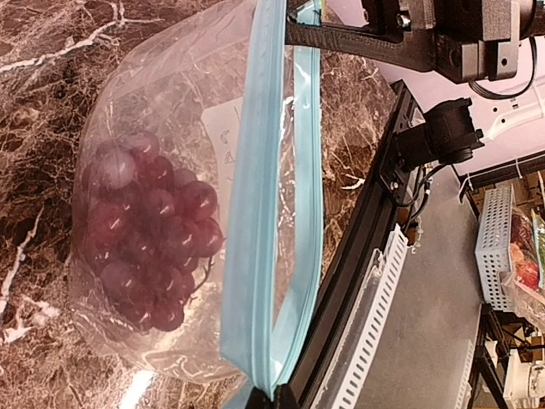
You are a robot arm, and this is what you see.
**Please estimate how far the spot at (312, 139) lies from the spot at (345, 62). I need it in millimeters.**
427 mm.

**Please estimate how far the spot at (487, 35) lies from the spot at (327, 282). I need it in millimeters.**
299 mm.

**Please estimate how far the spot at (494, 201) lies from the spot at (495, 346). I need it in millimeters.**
369 mm.

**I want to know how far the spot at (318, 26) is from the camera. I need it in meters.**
0.14 m.

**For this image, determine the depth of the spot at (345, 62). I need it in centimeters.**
51 cm.

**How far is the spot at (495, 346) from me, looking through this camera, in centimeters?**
69 cm.

